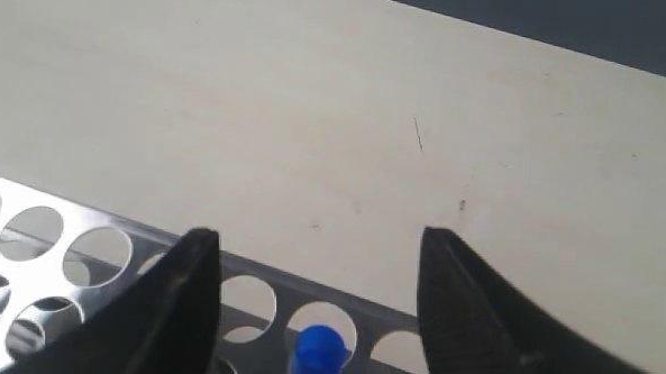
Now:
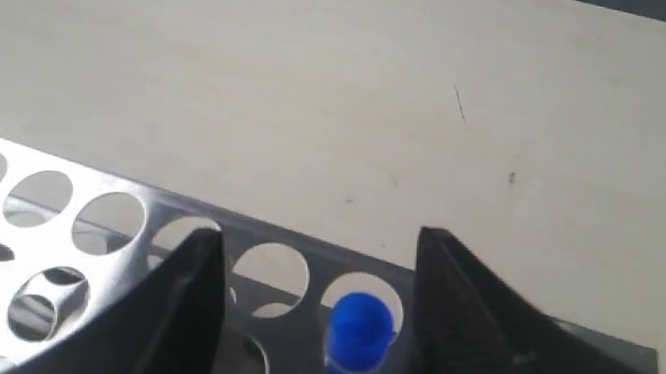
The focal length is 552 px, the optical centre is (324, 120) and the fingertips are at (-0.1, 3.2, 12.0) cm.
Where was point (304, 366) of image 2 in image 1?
out of view
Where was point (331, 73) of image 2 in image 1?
[299, 103]
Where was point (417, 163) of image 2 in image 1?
[377, 191]
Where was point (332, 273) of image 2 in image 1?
[298, 302]
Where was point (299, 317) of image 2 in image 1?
[267, 342]
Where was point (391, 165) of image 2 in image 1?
[353, 193]
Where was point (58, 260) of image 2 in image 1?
[49, 291]
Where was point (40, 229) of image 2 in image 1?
[33, 262]
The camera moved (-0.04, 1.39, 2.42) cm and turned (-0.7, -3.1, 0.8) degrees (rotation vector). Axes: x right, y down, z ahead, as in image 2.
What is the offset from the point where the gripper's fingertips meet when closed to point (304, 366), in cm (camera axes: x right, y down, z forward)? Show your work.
Same point in image 1: out of view, so can't triangulate
Depth ≈ 14.8 cm
Right of the camera = (x − centre x) × depth / focal length = (304 − 324) × 14.8 / 552 = -0.5 cm
Down from the camera = (y − centre y) × depth / focal length = (366 − 120) × 14.8 / 552 = 6.6 cm
From the fingertips = (right, down, depth) − fingertips = (-0.5, 6.6, 14.8) − (-0.1, 3.2, 12.0) = (-0.4, 3.4, 2.8) cm
Between the fingers? no
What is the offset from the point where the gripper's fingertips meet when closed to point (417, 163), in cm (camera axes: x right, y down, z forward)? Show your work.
Same point in image 1: (377, 191)
Lens distortion: small
Corrected for the turn = (377, 191) rotated by (0.7, 3.1, -0.8) degrees = (408, 184)
Parallax in y = 184 − 163 = 21 px
Pixels from centre = 184 − 120 = 64 px
Depth = (focal length × move down − pixels from centre × move ahead) / parallax = (552 × 1.39 − 64 × 2.42) / 21 = (767.28 − 154.88) / 21 = 612.4 / 21 = 29.2 cm
Right of the camera = (x − centre x) × depth / focal length = (417 − 324) × 29.2 / 552 = 4.9 cm
Down from the camera = (y − centre y) × depth / focal length = (163 − 120) × 29.2 / 552 = 2.3 cm
From the fingertips = (right, down, depth) − fingertips = (4.9, 2.3, 29.2) − (-0.1, 3.2, 12.0) = (5.0, -0.9, 17.2) cm
Between the fingers? no
